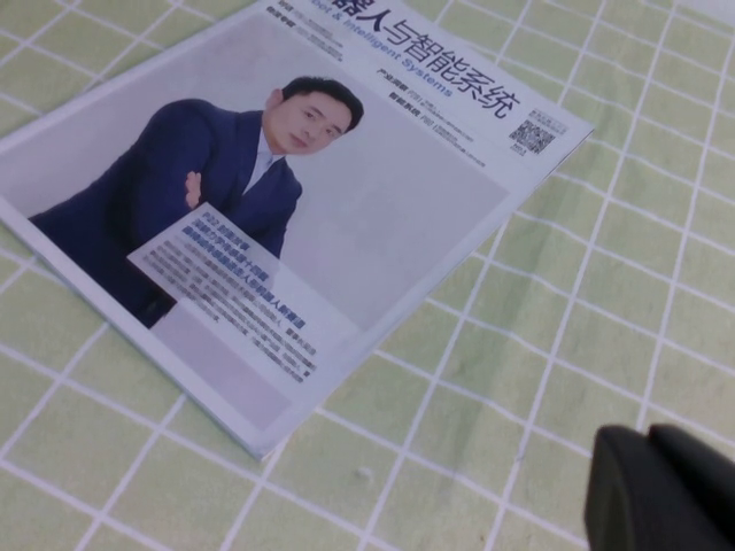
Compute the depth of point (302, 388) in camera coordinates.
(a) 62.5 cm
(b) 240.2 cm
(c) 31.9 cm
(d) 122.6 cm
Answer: c
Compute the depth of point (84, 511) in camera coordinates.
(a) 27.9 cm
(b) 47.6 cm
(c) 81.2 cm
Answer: a
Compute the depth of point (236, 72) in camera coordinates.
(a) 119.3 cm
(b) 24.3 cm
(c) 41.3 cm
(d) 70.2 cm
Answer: c
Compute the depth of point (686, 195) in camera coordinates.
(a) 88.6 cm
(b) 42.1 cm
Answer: b
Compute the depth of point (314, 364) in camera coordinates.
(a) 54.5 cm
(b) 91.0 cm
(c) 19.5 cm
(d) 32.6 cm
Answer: d
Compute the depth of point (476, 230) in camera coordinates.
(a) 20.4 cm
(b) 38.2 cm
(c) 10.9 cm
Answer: b
